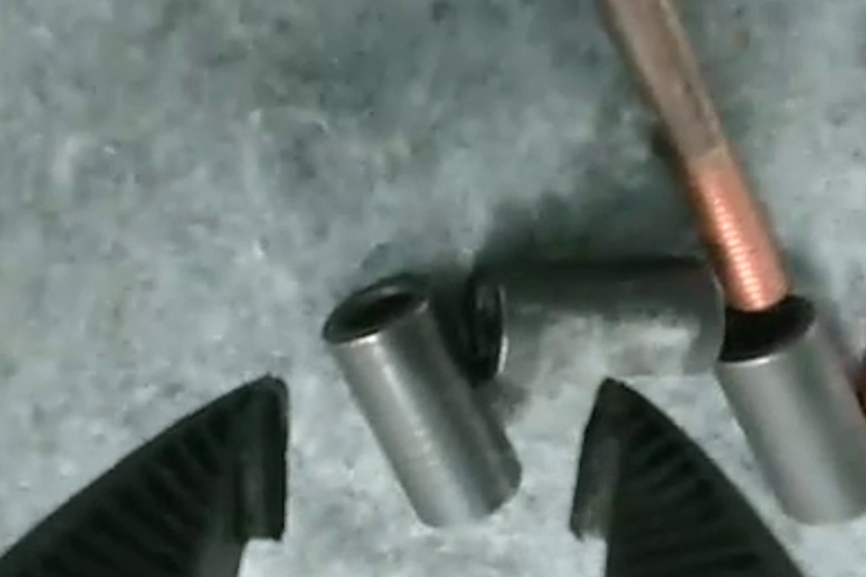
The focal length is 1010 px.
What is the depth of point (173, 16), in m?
0.14
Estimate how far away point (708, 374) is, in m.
0.17
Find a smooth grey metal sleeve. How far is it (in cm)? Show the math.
Location: (450, 455)
Edges: (364, 288), (480, 516)
Span in pixels = sqrt((480 - 364)^2 + (516 - 288)^2) = 256 px
Physical span: about 3.8 cm
Depth = focal length * physical span / span in pixels = 1010 * 3.8 / 256 = 15.0 cm
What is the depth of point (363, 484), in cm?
16.0
